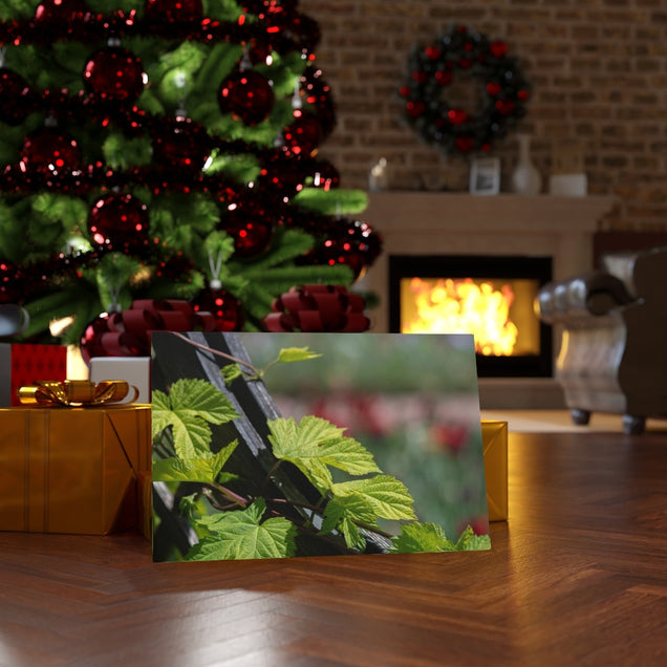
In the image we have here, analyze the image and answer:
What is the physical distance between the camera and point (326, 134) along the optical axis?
119 inches

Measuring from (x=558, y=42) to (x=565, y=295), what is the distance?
2732 mm

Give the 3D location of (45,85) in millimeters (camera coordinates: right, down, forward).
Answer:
(-772, -665, 2599)

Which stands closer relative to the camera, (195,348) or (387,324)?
(195,348)

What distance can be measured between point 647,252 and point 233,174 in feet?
6.73

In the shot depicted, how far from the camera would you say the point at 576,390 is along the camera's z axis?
4.34 m

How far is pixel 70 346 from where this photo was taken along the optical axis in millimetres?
2770

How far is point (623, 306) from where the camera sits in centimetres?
398

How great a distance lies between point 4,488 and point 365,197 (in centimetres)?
167

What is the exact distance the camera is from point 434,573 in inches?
47.2

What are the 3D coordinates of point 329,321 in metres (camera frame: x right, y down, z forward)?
(-0.01, -0.03, 2.55)

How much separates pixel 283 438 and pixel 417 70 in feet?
16.8

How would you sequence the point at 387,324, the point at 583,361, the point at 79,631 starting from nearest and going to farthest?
the point at 79,631 < the point at 583,361 < the point at 387,324

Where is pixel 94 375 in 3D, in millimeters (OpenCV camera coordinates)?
(-530, 94, 2144)

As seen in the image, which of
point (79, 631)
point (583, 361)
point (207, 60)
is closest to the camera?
point (79, 631)

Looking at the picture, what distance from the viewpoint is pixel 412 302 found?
5.90 metres

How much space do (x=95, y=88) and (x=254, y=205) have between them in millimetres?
501

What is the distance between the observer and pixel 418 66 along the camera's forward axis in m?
6.08

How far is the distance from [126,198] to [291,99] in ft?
2.86

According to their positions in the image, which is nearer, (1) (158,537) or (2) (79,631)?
(2) (79,631)

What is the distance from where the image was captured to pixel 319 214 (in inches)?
113

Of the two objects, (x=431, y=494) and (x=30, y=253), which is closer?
(x=431, y=494)

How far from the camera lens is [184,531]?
1.26 m
